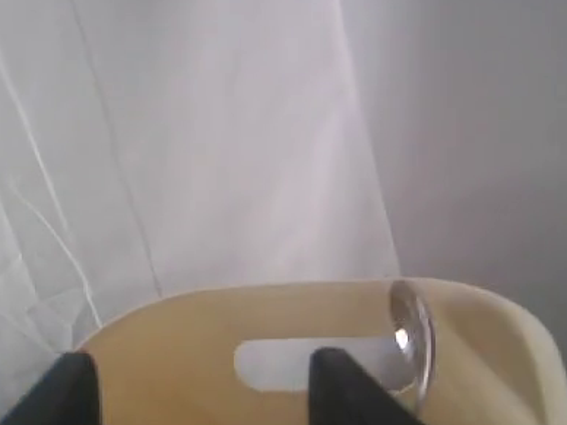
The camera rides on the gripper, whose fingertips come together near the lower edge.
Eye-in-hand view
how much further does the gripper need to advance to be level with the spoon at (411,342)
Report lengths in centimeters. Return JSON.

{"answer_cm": 13.0}

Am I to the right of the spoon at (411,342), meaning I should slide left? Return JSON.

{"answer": false}

